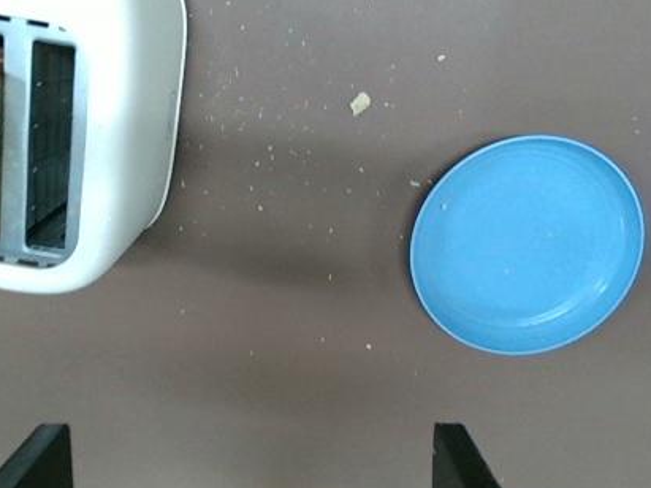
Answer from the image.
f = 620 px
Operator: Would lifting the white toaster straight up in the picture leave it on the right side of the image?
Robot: no
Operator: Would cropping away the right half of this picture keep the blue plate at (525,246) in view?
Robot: no
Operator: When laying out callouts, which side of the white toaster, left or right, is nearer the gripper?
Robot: right
